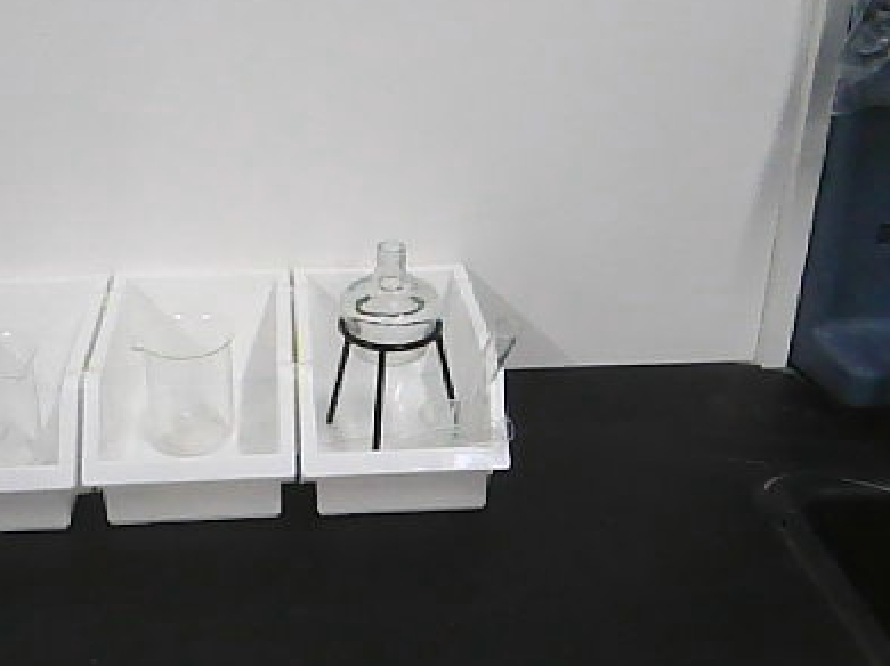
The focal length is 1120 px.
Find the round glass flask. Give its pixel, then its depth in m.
(391, 320), 0.875 m
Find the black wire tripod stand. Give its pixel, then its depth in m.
(382, 350), 0.871 m
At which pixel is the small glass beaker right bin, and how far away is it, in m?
(480, 404), 0.840 m
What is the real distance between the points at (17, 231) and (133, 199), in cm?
10.5
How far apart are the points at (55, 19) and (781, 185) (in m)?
0.643
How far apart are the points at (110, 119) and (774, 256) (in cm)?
61.1
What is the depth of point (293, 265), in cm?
100.1
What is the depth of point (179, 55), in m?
0.920
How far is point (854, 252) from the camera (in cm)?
101.8
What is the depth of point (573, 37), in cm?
93.8
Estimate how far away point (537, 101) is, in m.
0.956
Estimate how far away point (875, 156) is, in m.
0.981
